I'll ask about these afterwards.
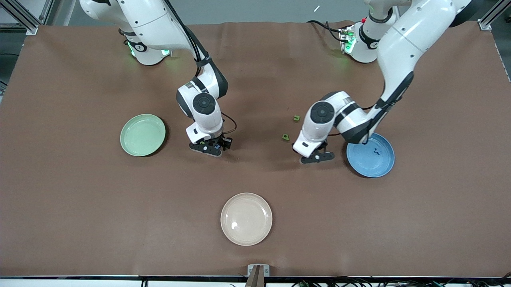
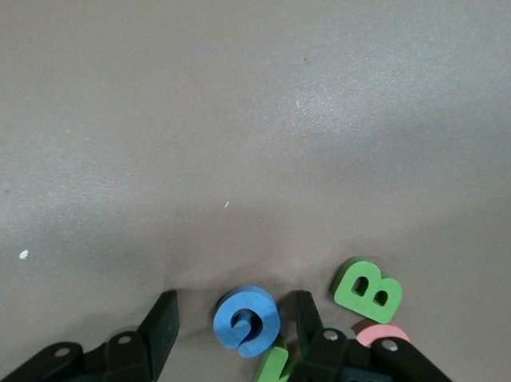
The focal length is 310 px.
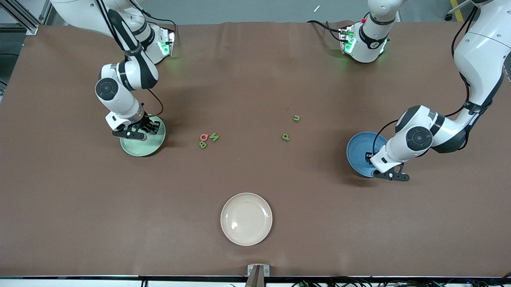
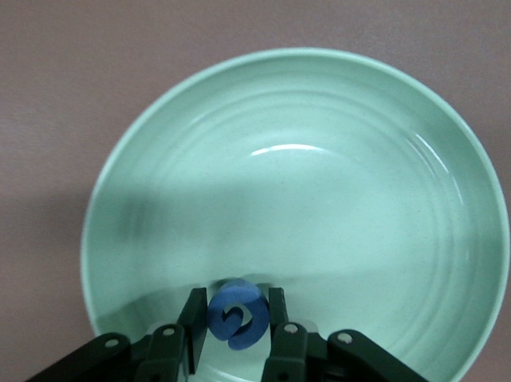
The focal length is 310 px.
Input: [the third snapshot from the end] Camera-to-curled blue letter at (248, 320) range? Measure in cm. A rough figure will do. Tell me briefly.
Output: About 15 cm from the camera.
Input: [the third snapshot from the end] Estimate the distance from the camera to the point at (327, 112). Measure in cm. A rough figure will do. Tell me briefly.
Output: Looks like 15 cm.
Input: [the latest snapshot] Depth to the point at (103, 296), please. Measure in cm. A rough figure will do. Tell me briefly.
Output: Somewhere near 14 cm.
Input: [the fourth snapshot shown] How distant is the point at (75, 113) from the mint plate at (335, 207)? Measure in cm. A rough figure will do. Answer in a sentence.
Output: My estimate is 14 cm.
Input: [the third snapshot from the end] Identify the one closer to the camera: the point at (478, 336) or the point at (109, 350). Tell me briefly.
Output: The point at (109, 350).
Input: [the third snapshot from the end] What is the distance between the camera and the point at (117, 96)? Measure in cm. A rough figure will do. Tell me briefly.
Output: Depth: 15 cm.
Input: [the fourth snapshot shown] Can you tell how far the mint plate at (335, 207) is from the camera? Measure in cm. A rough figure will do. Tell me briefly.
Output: About 16 cm.
